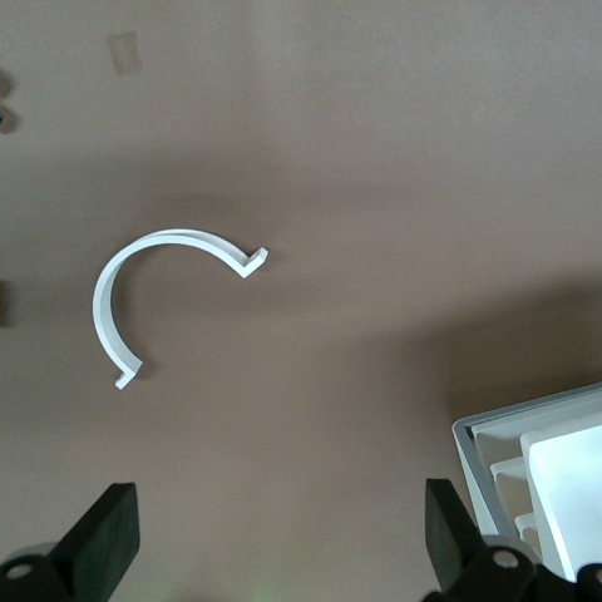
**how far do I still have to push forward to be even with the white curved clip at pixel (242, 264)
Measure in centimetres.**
27.5

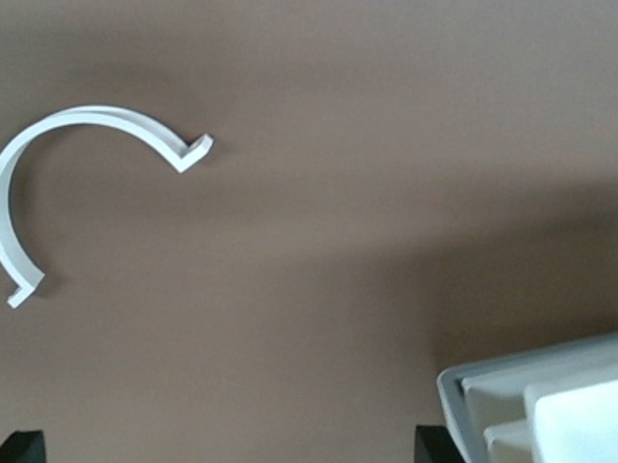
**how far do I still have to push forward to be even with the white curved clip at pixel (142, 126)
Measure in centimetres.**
27.2

